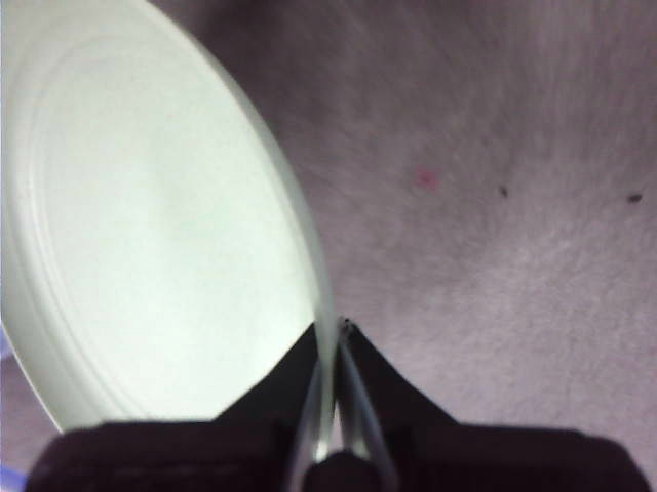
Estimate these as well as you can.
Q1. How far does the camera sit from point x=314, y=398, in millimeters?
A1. 97 millimeters.

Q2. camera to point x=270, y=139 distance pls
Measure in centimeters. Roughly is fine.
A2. 16 centimeters.

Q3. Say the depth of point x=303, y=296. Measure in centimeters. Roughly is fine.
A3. 14 centimeters.

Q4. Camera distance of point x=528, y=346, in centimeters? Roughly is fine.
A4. 22 centimeters.

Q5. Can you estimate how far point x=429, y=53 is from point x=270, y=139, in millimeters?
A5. 105 millimeters.

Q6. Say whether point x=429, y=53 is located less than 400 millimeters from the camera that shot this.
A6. Yes.

